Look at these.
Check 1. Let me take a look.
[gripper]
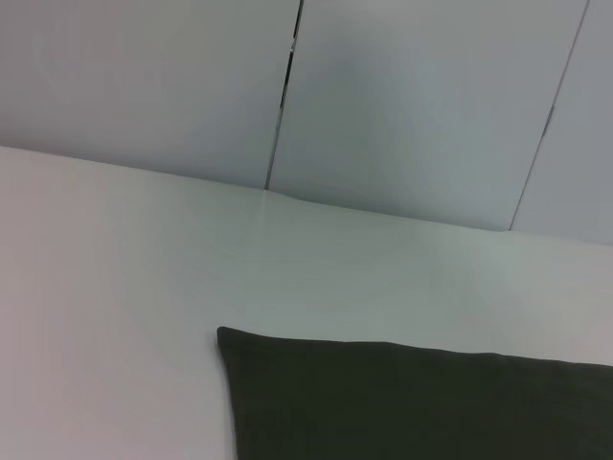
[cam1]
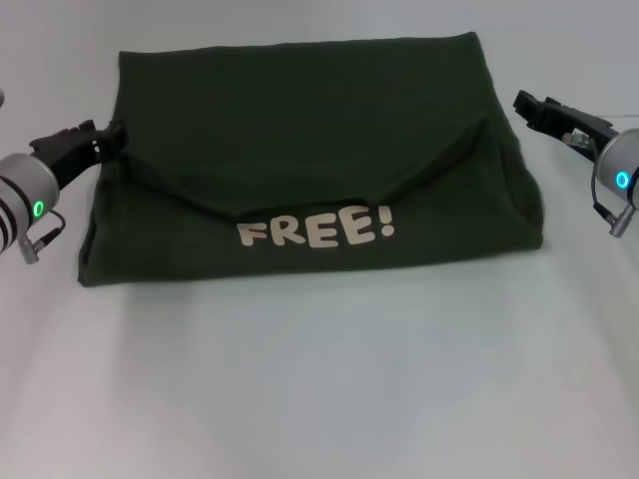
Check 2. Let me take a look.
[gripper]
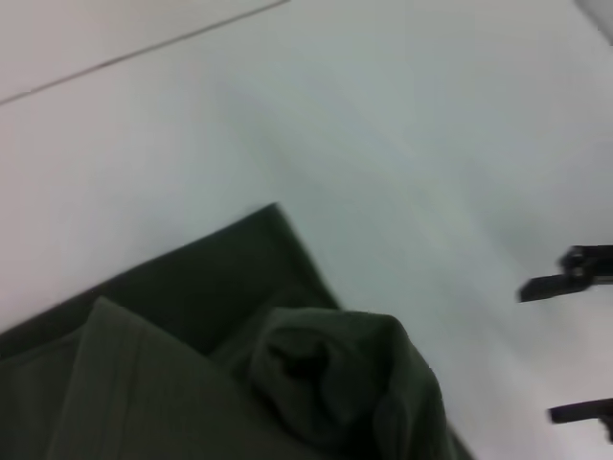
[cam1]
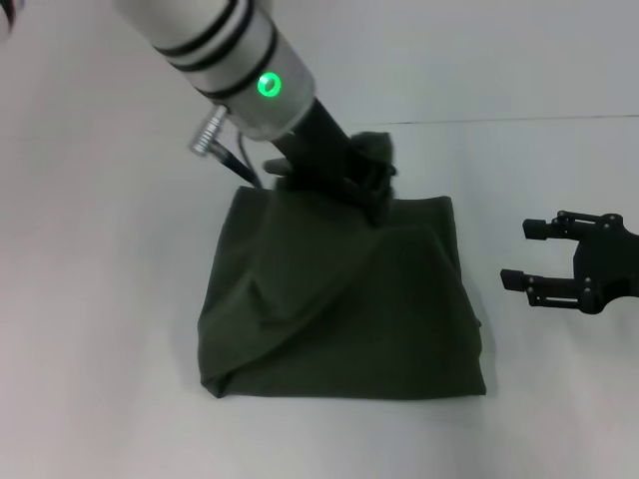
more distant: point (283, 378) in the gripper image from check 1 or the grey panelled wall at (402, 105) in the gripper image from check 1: the grey panelled wall at (402, 105) in the gripper image from check 1
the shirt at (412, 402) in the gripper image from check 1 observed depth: 41.0 cm
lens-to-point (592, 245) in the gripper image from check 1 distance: 92.6 cm
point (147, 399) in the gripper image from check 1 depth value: 35.9 cm
